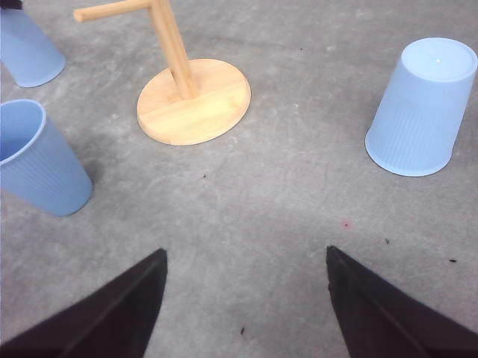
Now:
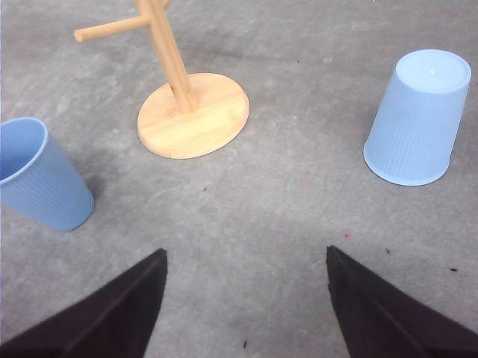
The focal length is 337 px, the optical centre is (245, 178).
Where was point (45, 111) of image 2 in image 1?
[43, 94]
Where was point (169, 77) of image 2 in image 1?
[169, 61]
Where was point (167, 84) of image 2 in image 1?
[168, 69]
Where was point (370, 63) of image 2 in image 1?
[374, 51]
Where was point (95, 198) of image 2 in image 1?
[94, 183]
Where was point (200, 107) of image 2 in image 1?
[201, 94]
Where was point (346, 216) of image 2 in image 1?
[346, 206]
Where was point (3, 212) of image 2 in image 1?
[0, 196]
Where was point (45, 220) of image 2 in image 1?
[43, 204]
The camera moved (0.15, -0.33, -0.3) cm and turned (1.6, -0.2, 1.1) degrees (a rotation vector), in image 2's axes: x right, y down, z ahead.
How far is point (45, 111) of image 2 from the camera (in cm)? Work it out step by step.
Same point in image 1: (43, 94)
Lens distortion: small
With the camera's turn undone = (43, 94) rotated by (-1.6, 0.2, -1.1) degrees = (44, 108)
Disparity in y = 108 − 111 = -3 px, too small to triangulate
Depth ≈ 51.2 cm
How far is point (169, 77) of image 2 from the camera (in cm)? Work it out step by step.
Same point in image 1: (169, 61)
Lens distortion: small
With the camera's turn undone = (169, 61) rotated by (-1.6, 0.2, -1.1) degrees = (169, 73)
Disparity in y = 73 − 77 = -4 px, too small to triangulate
Depth ≈ 39.5 cm
